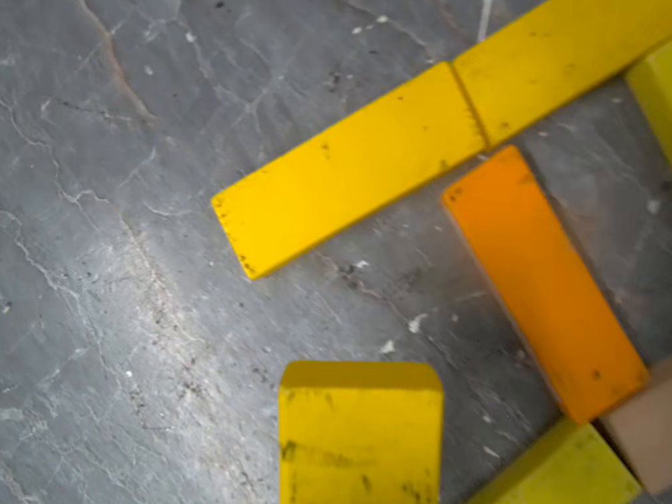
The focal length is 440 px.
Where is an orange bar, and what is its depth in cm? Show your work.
Pixel: (508, 223)
Edges: (476, 168), (614, 405)
Span in pixels = √((614 - 476)² + (405 - 168)²) = 274 px
Actual span ≈ 8.8 cm
Distance from the camera = focal length × actual span / span in pixels = 440 × 8.8 / 274 = 14.1 cm
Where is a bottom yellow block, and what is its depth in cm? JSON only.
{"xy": [548, 501], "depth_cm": 15.2}
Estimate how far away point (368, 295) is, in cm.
16.4
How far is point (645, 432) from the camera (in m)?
0.149
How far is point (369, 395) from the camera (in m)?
0.075
